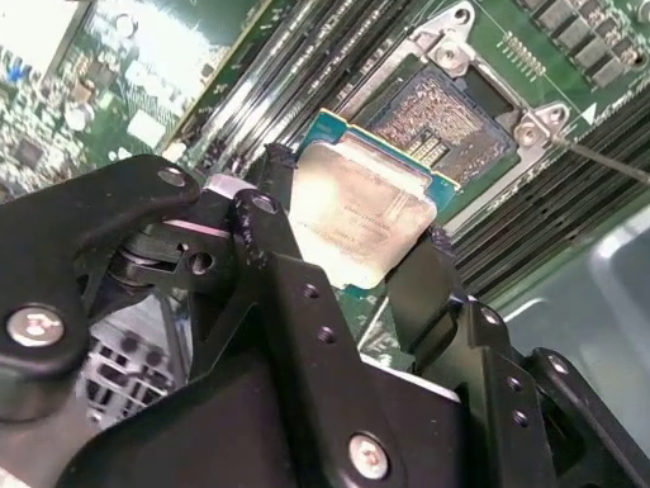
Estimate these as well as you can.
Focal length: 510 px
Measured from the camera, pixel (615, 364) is 19.2 cm away.
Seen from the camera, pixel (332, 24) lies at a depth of 18.3 cm.
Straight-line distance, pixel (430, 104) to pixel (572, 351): 11.8 cm.
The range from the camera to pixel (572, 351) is 21.0 cm.
